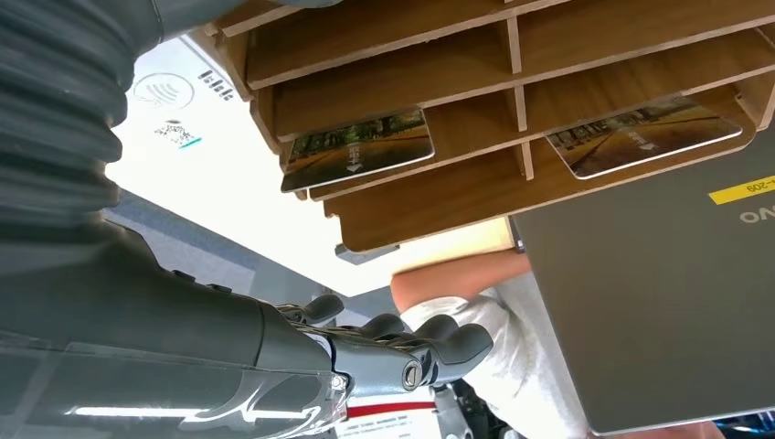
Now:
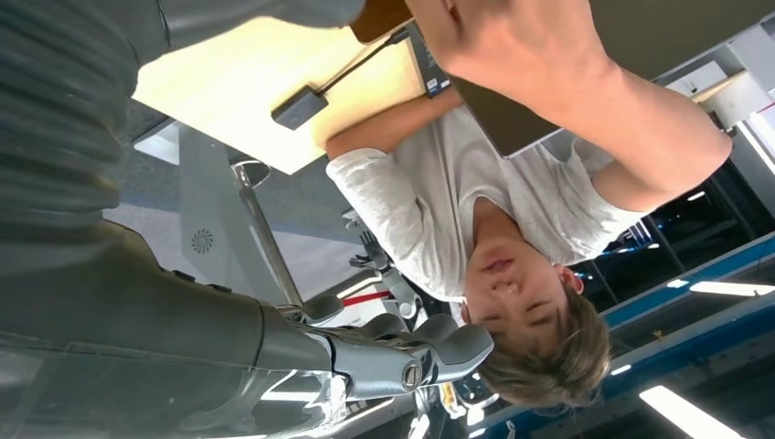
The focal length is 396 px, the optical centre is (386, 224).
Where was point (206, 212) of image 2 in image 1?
[280, 291]
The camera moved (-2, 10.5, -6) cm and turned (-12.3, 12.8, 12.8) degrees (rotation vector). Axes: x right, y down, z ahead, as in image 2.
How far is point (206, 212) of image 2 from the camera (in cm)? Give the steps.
Same point in image 1: (280, 291)
Lens distortion: small
Corrected for the turn = (280, 291) rotated by (12.3, -12.8, -12.8) degrees = (191, 241)
Parallax in y = 241 - 212 = 29 px
Pixels from centre = 241 - 224 = 17 px
Depth = (focal length · move down - pixels from centre · move ahead) / parallax = (396 · 10.5 - 17 · (-6)) / 29 = (4158 - (-102)) / 29 = 4260 / 29 = 146.9 cm
